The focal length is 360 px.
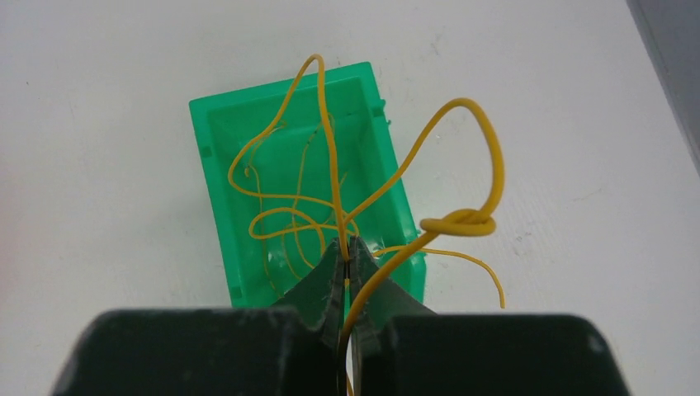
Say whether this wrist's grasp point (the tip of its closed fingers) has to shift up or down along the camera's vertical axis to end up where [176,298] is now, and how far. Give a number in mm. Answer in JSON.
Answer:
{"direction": "down", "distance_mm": 61}

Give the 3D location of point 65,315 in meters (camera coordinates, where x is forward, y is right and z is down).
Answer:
(0.282, -0.228, 0.092)

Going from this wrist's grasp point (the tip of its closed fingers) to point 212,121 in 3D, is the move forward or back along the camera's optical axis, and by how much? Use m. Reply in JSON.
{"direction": "forward", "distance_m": 0.080}

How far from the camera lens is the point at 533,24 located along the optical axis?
0.330 meters

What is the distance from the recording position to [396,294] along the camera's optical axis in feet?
0.281

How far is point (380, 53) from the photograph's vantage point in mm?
318

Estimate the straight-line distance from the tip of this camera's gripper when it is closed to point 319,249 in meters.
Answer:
0.152

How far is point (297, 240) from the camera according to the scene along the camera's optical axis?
295 mm

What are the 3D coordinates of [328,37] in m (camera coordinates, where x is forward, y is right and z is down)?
(0.317, -0.020, -0.146)

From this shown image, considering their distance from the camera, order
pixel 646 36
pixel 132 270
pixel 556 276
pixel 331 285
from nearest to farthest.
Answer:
pixel 331 285 < pixel 132 270 < pixel 556 276 < pixel 646 36

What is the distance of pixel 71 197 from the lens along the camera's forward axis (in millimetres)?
291

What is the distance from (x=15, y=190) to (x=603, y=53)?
531mm

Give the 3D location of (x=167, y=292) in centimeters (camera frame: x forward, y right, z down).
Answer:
(28.9, -14.9, 7.5)

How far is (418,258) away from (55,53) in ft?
1.135

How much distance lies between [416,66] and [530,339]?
0.321 meters

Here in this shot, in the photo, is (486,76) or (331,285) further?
(486,76)

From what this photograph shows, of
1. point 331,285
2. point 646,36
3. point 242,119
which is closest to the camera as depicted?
point 331,285

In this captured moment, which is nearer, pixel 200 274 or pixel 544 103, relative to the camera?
pixel 200 274

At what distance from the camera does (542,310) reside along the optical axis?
306 millimetres

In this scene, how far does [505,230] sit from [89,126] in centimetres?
36.7

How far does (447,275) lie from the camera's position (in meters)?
0.304

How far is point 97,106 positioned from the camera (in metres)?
0.299

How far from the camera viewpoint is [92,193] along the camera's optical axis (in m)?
0.292

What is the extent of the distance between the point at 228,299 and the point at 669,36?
0.484 m

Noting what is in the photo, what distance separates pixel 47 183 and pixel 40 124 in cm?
5.0

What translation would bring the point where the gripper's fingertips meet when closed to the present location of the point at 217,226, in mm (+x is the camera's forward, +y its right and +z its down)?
(71, -81, -2)

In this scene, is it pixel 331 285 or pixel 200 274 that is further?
pixel 200 274
